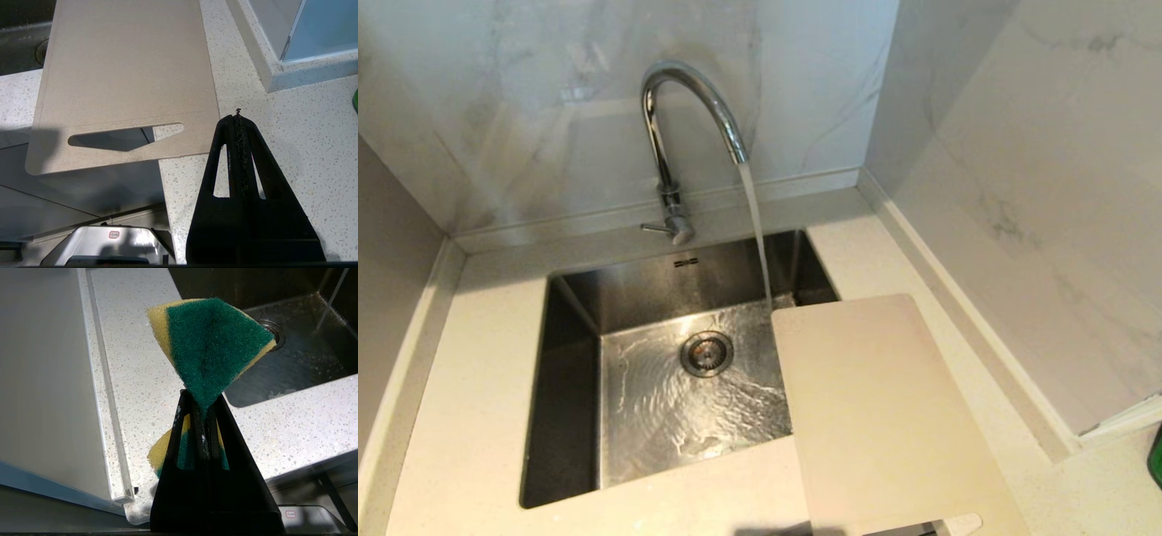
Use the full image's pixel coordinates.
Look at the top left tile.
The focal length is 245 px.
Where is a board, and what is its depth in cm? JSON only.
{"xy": [124, 70], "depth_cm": 36.7}
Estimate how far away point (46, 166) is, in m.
0.304
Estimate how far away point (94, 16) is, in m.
0.416
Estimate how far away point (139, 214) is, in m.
1.113
